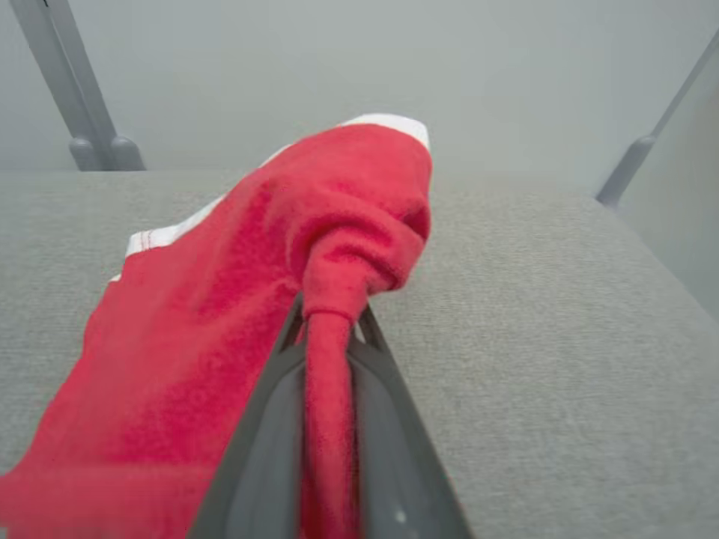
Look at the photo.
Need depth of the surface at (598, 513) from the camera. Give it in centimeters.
16.3 centimeters.
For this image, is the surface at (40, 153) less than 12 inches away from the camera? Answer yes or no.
No.
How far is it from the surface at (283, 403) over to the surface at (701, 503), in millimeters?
213 millimeters.
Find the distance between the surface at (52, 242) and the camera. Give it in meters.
0.218 meters.
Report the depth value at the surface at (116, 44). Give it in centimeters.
47.0 centimeters.
